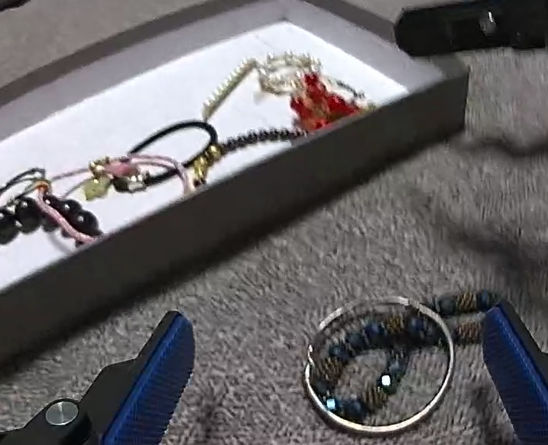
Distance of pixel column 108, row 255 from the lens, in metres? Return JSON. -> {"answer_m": 0.159}
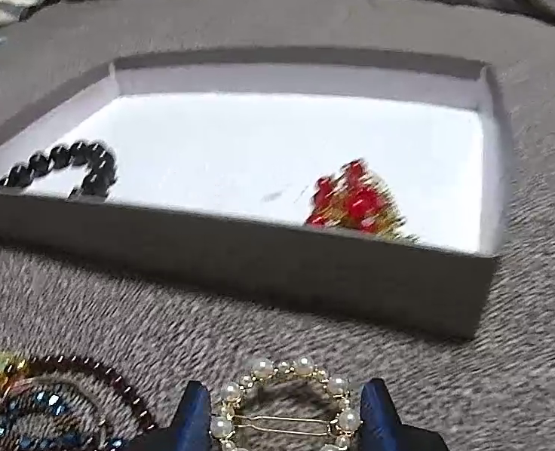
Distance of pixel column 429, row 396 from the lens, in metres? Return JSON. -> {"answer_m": 0.124}
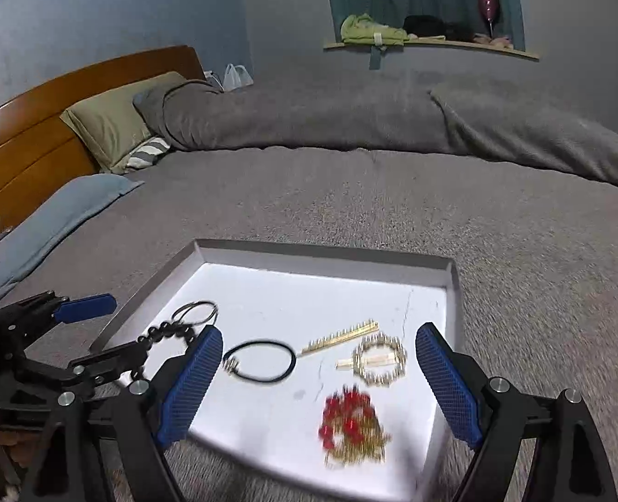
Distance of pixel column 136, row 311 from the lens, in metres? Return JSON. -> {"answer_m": 0.255}
